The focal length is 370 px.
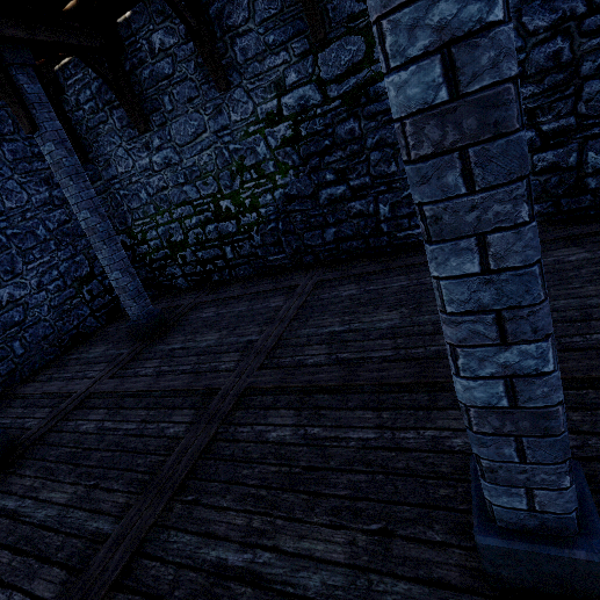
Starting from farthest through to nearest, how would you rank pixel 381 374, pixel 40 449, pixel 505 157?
pixel 40 449 > pixel 381 374 > pixel 505 157

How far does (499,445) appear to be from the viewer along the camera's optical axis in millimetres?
1724

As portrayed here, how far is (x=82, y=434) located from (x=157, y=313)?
299cm

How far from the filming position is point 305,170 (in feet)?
24.1

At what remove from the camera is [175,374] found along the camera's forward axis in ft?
18.1

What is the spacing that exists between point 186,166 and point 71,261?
3.75m

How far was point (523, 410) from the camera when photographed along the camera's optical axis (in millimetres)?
1601

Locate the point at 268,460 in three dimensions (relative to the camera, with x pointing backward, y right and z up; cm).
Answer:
(-340, -29, -142)

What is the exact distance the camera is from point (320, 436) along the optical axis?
3454 mm

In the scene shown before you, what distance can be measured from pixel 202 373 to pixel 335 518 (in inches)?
121

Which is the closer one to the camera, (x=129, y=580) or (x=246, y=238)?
(x=129, y=580)

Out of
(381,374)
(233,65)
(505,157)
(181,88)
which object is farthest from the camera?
(181,88)

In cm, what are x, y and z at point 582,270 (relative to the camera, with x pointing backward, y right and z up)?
(-450, 326, 35)

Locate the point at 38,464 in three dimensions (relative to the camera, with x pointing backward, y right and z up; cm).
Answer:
(-451, -322, -202)

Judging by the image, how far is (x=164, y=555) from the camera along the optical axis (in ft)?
9.42

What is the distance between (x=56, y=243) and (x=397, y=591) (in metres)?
9.45

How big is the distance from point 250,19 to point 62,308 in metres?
7.37

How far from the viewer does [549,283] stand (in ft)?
14.7

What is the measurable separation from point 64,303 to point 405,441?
27.8ft

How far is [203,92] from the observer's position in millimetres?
7242

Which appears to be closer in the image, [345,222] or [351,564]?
[351,564]

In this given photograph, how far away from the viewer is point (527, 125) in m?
5.57

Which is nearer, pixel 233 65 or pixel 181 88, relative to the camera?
pixel 233 65
